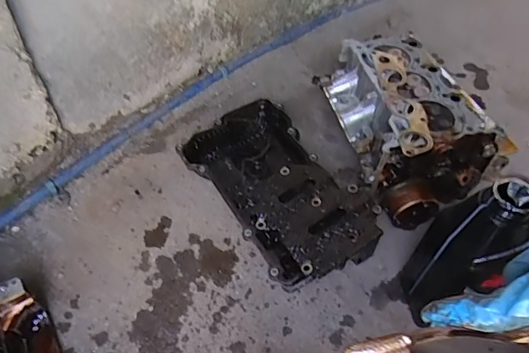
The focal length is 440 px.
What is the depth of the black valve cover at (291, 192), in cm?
77.6
